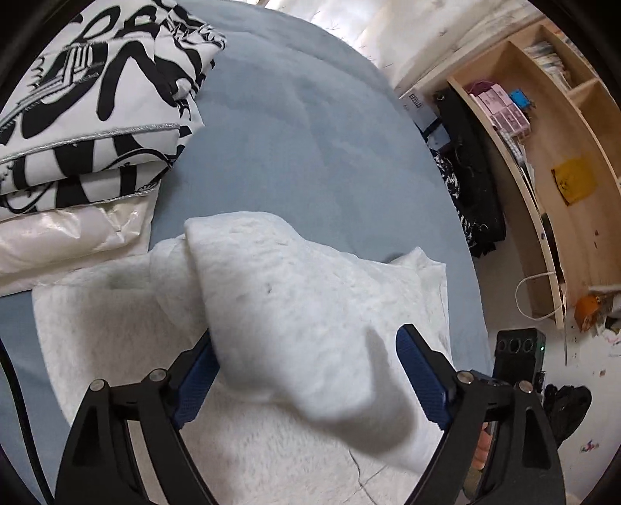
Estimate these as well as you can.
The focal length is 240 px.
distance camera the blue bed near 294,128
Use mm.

350 millimeters

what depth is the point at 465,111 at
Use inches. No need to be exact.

31 inches

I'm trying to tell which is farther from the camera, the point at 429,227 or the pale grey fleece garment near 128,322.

The point at 429,227

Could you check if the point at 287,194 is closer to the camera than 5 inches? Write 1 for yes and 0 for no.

0

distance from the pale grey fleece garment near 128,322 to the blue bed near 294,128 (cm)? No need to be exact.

36 centimeters

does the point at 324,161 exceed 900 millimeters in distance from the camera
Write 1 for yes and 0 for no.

0

